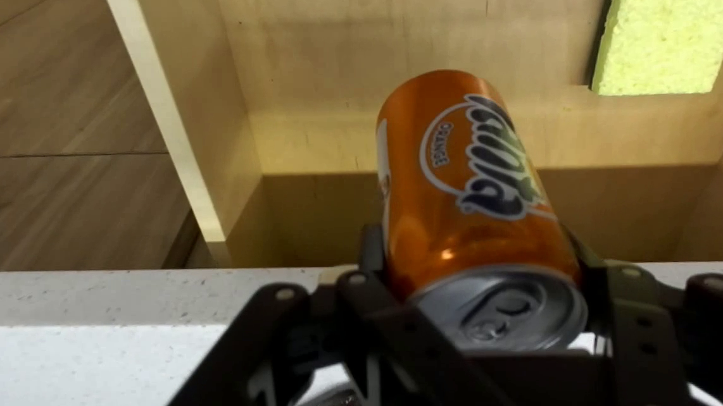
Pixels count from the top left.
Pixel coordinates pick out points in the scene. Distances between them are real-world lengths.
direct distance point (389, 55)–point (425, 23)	30 mm
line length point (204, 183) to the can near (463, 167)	162 mm
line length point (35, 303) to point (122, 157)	187 mm
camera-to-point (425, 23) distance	279 mm
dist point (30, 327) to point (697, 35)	389 mm
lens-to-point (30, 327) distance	238 mm
